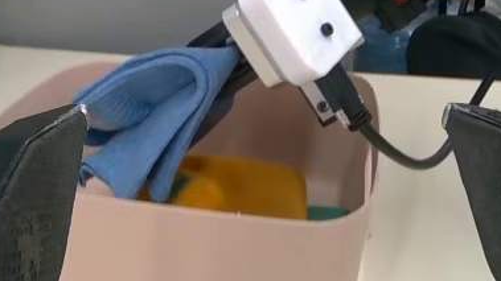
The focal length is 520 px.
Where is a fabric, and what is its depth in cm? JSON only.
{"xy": [148, 107], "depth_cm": 29.6}
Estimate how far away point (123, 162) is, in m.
0.291
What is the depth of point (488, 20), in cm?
101.2
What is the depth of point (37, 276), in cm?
7.5
